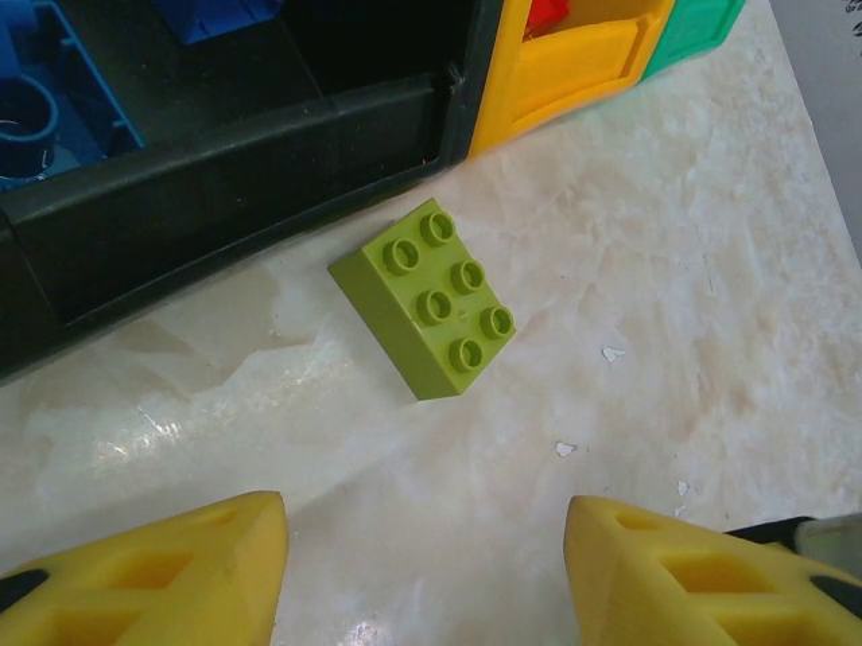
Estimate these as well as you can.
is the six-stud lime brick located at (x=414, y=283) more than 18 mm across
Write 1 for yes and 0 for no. 1
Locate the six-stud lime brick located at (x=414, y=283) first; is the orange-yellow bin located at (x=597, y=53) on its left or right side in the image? right
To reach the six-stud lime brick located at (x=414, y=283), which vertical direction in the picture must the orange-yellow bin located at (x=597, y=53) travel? down
